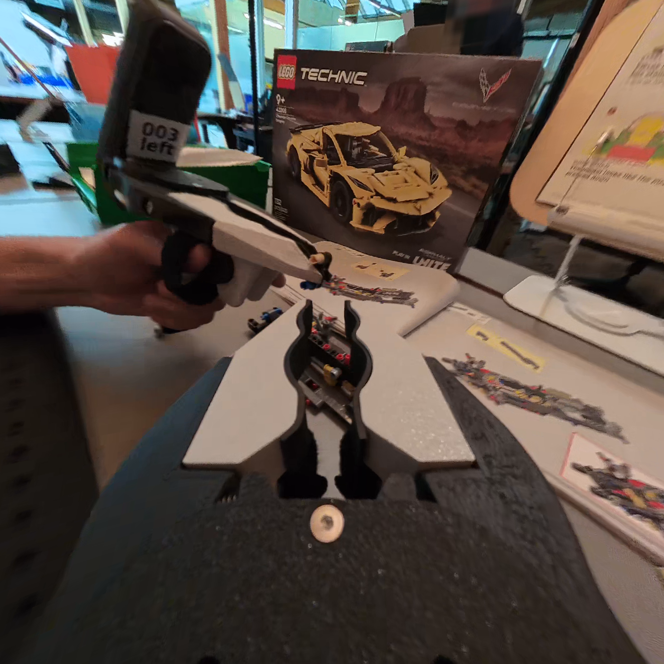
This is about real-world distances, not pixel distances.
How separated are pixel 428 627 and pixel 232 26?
653.7cm

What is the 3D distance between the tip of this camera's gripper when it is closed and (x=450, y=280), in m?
0.281

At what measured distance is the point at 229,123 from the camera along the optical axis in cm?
140.8

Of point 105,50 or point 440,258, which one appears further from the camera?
point 105,50

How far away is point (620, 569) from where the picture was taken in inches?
6.54

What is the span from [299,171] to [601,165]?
1.380 ft

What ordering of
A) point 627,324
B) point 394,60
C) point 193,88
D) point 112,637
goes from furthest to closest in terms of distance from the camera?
point 627,324, point 394,60, point 193,88, point 112,637

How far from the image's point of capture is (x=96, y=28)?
420.9cm

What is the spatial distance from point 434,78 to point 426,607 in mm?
477

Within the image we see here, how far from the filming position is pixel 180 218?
0.153m

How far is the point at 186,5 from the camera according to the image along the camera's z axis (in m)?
4.637

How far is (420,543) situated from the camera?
0.047 metres

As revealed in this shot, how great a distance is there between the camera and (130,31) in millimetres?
150

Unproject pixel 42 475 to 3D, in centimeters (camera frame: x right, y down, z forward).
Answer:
(-16.2, 8.0, 15.6)

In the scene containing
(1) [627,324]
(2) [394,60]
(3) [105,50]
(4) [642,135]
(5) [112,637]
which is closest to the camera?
(5) [112,637]

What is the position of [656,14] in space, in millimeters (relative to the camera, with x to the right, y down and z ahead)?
(332, -325, 285)

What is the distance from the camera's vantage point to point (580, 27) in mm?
984

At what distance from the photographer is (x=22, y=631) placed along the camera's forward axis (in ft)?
0.365

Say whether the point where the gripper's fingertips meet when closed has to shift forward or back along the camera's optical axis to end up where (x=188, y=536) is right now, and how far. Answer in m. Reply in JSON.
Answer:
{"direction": "back", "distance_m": 0.104}

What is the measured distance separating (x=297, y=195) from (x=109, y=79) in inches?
42.52

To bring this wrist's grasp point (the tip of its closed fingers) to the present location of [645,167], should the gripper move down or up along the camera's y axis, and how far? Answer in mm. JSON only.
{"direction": "up", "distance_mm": 155}

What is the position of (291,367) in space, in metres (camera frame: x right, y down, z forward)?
(-0.014, 0.012, 0.095)

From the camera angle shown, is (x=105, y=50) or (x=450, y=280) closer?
(x=450, y=280)

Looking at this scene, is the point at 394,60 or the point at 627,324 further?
the point at 627,324

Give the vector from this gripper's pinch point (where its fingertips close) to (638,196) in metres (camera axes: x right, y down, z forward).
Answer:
(0.321, -0.126, 0.138)

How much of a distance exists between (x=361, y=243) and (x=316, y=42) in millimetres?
6163

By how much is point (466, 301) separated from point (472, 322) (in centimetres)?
6.6
